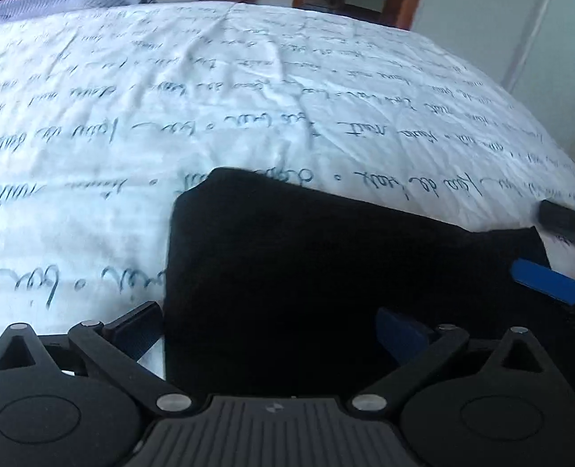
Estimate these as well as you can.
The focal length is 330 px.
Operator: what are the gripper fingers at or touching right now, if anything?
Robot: the black fabric
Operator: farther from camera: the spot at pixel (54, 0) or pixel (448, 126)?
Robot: the spot at pixel (54, 0)
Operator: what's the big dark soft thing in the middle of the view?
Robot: a piece of folded cloth
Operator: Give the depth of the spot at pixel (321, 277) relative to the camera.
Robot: around 0.151 m
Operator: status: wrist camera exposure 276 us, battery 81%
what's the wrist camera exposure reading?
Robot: 276 us
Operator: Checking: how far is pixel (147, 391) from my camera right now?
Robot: around 0.061 m
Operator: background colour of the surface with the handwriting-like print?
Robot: white
